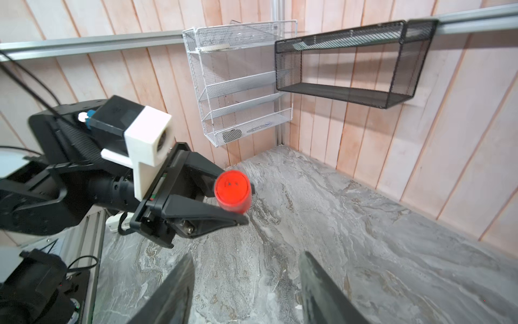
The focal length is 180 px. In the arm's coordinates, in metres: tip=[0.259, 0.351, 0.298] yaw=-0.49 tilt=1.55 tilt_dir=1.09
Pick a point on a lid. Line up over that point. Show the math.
Lid: pixel (232, 189)
Going straight down, the gripper lands: below the picture
Error right in the picture: about -0.016 m
Error up in the picture: about 0.068 m
Picture right, in the arm's axes = (cos(yaw), sin(yaw)) = (cos(-0.49), sin(-0.49)) = (0.882, -0.471)
Picture up, in the arm's axes = (-sin(yaw), cos(yaw)) = (0.471, 0.882)
Move = error right * picture right + error up * picture up = -0.016 * (0.882, -0.471) + 0.068 * (0.471, 0.882) = (0.018, 0.068) m
Goal = tip + move = (0.259, 0.351) + (0.018, 0.068) = (0.277, 0.419) m
Length of the move = sqrt(0.018^2 + 0.068^2) = 0.070 m
Lined up before the move (within 0.02 m)? 0.070 >= 0.02, so no
